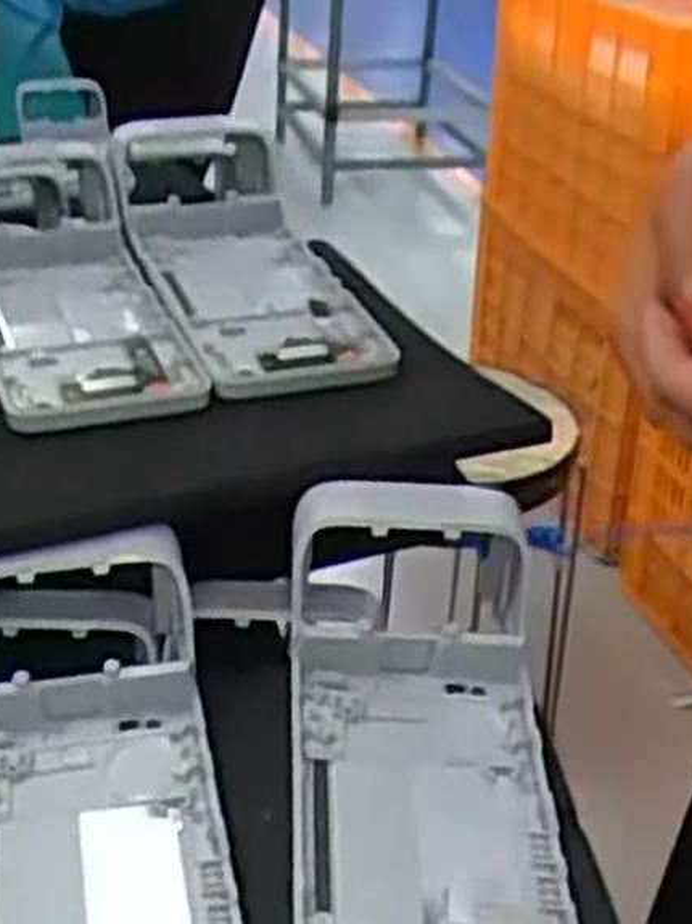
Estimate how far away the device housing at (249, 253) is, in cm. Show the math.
Edge pixels: (157, 120), (317, 391)
Real size ≈ 14.5 cm
Size in the image = √((317 - 157)² + (391 - 120)²) = 315 px
Focal length ≈ 1290 px
Depth = focal length × real size / size in the image = 1290 × 14.5 / 315 = 59.4 cm
